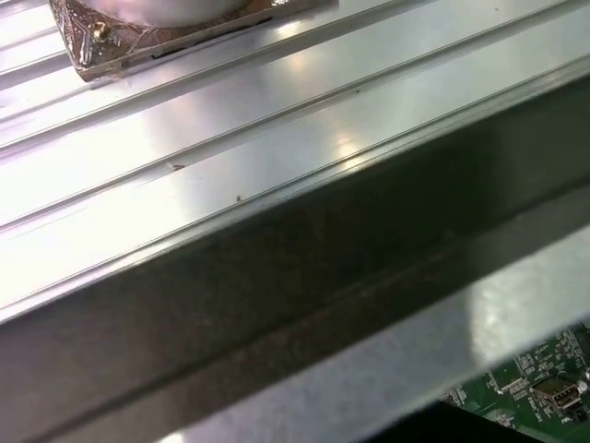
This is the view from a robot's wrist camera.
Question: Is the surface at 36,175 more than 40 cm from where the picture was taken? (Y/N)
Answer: N.

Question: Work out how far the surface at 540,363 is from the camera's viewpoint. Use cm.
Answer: Approx. 18.5 cm.

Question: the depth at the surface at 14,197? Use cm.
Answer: Approx. 19.3 cm.

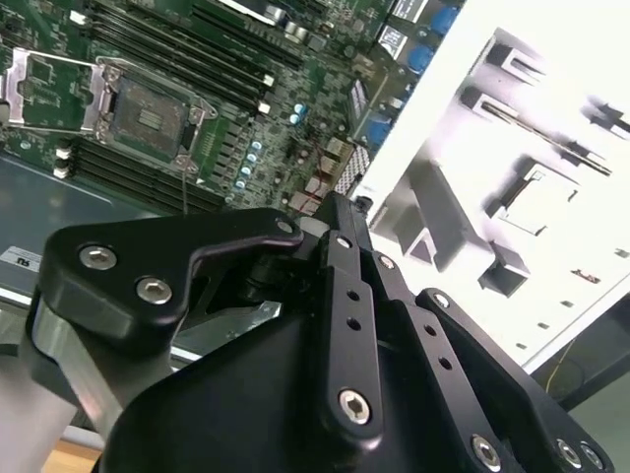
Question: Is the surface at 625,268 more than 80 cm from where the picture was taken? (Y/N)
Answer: N.

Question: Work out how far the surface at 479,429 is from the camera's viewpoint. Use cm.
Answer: Approx. 6.8 cm.

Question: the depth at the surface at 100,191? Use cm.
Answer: Approx. 37.6 cm.

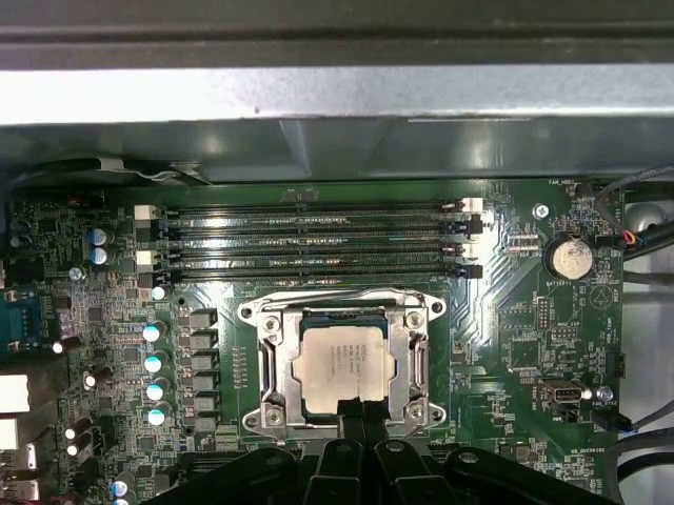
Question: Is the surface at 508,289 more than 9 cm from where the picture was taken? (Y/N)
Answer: Y.

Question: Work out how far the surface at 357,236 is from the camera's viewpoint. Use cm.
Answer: Approx. 20.6 cm.

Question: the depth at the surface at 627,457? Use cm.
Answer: Approx. 23.1 cm.

